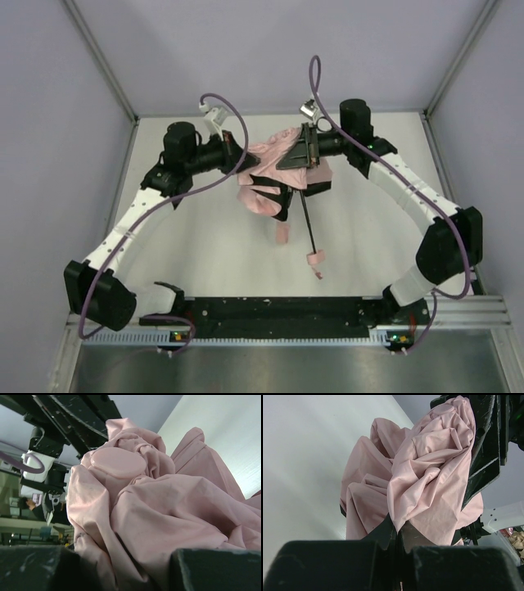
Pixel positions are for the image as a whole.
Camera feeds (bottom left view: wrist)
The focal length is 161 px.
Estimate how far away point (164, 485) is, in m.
0.07
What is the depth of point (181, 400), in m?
0.59
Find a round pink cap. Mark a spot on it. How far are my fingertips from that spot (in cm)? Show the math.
Where the fingertips would meet: at (125, 514), depth ≈ 14.9 cm
Round pink cap: at (118, 462), depth ≈ 8.4 cm
Forward = object depth − fingertip depth = 8.4 − 14.9 = -6.5 cm
Right of the fingertips ≈ -0.2 cm
Down from the fingertips ≈ -3.6 cm
Distance = √(forward² + right² + down²) = √((-6.5)² + (-0.2)² + (-3.6)²) = 7.4 cm
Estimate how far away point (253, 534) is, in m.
0.07
